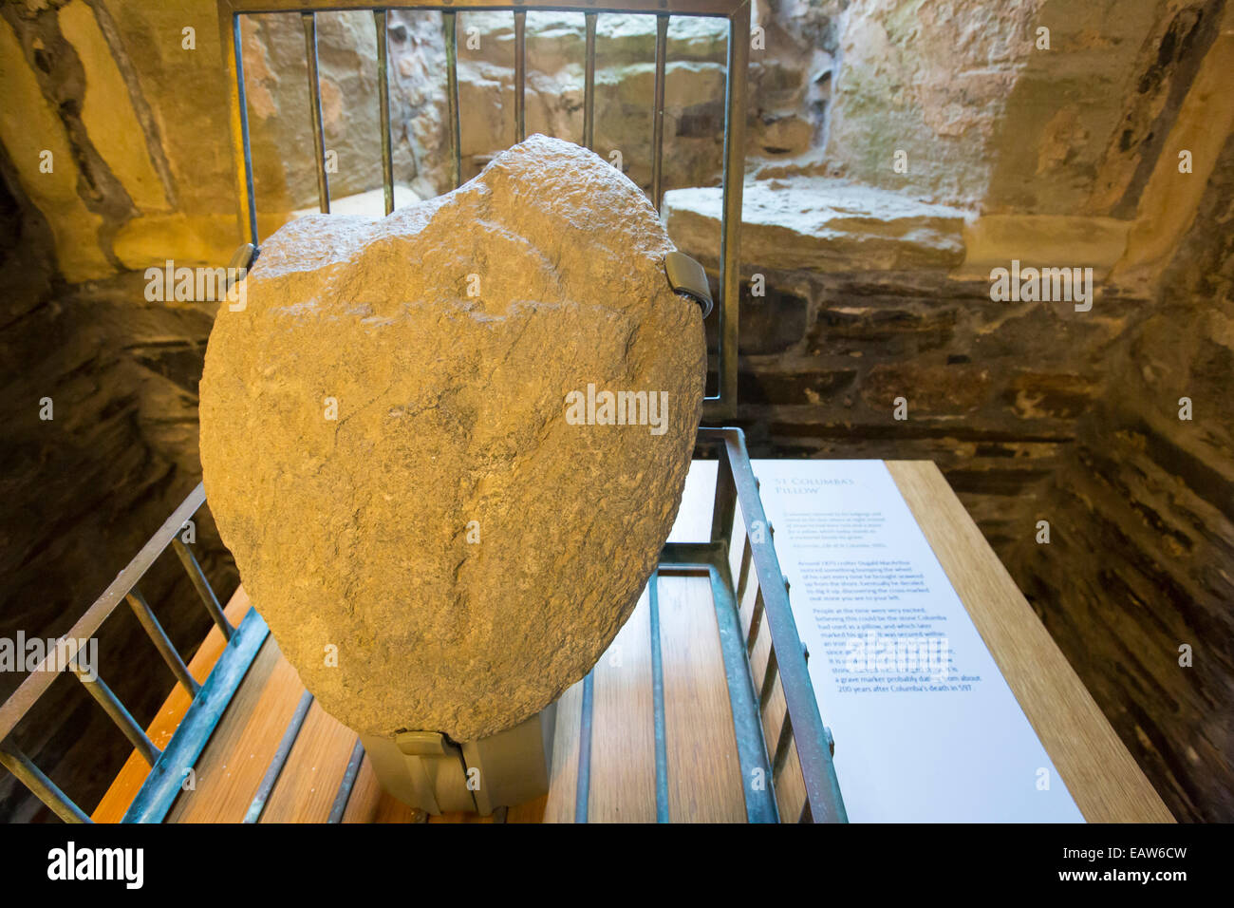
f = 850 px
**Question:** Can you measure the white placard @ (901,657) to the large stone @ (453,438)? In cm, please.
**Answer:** roughly 57.0 centimeters

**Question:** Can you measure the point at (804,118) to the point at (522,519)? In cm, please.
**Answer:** roughly 99.0 centimeters

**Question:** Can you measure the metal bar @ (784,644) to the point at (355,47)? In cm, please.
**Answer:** roughly 95.3 centimeters

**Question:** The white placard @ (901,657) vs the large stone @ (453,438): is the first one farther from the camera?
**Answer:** yes

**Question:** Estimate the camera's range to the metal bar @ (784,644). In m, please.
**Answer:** roughly 0.682 meters

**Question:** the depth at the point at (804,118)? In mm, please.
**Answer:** roughly 1307 millimeters

